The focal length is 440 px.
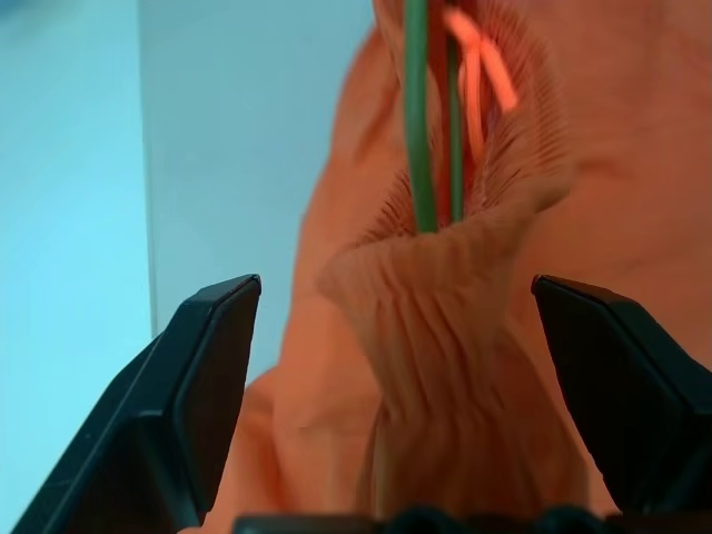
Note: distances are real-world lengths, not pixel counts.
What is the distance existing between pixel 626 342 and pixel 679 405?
0.043 ft

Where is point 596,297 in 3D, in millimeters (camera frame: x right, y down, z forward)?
(46, 6, 82)

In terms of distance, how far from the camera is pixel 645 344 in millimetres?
70

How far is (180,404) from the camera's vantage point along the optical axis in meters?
0.06

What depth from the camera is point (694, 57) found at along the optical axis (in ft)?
0.65

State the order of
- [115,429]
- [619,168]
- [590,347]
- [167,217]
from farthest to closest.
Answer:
1. [167,217]
2. [619,168]
3. [590,347]
4. [115,429]

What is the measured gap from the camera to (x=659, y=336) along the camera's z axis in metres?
0.07

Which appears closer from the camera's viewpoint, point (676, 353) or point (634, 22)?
point (676, 353)

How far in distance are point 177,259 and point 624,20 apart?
0.30 m

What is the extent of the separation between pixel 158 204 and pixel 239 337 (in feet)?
0.95

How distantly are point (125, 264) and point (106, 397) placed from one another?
0.30 m

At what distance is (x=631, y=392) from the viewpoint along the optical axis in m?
0.07

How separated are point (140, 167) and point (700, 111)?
37.6cm

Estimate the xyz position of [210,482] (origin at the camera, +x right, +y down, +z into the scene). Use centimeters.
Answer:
(-2.4, 3.6, 7.3)

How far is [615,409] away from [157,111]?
41.2 cm

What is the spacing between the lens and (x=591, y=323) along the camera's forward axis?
81 millimetres

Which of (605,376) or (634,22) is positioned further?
(634,22)

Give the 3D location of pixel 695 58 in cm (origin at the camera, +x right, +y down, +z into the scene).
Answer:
(15.8, -9.6, 19.8)

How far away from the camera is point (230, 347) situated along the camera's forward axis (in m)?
0.08

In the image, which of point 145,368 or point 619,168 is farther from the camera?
point 619,168

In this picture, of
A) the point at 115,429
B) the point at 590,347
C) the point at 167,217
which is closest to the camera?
the point at 115,429

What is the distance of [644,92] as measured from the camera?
0.20 meters

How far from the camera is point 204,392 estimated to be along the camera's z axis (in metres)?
0.07
